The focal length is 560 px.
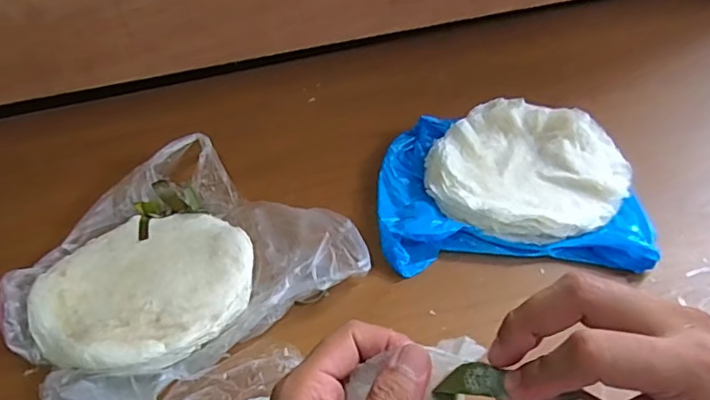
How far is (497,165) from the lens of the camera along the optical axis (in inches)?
26.27

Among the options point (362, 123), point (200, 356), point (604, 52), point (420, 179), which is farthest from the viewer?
point (604, 52)

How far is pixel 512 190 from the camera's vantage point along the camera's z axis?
2.068 feet

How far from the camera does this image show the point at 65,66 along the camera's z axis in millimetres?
818

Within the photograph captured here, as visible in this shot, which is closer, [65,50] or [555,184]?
[555,184]

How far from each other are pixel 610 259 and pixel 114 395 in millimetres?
483

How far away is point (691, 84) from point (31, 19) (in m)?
0.92

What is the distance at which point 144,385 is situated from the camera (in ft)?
1.56

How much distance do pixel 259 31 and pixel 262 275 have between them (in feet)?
1.46

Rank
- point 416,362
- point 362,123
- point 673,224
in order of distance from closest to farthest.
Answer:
point 416,362
point 673,224
point 362,123

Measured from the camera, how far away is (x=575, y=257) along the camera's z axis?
579 millimetres

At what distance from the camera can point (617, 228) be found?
58.8cm

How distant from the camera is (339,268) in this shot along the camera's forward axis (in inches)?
21.26

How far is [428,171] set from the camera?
675 millimetres

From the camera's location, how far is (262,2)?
84.1cm

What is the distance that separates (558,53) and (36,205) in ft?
2.56

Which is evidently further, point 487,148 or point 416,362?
point 487,148

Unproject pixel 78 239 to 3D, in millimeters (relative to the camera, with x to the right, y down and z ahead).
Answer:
(-314, 45, 630)

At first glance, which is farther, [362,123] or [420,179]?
[362,123]

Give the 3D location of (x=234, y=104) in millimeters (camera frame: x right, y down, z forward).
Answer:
(-182, -145, 849)

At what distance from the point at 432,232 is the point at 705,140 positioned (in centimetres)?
39.2

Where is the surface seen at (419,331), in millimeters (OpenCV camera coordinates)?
(60, 124, 528)

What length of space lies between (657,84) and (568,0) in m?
0.27
